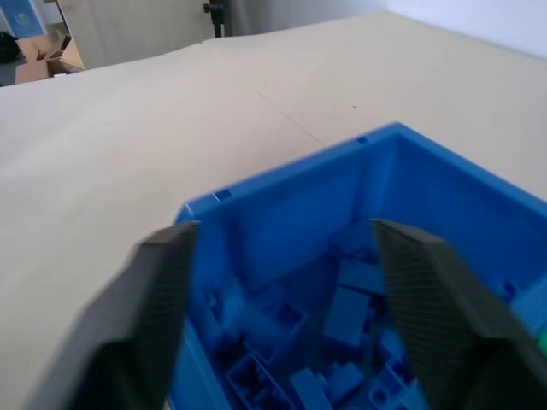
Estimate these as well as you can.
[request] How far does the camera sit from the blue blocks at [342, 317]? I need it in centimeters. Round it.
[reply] 19 centimeters
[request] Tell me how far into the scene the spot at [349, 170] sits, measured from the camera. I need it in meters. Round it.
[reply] 0.21 meters
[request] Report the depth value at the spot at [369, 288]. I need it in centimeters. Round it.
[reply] 20 centimeters
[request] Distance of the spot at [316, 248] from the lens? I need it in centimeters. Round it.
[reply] 23 centimeters
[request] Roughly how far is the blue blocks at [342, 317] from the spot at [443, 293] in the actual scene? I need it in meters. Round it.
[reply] 0.13 meters
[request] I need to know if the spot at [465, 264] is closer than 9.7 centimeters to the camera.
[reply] yes
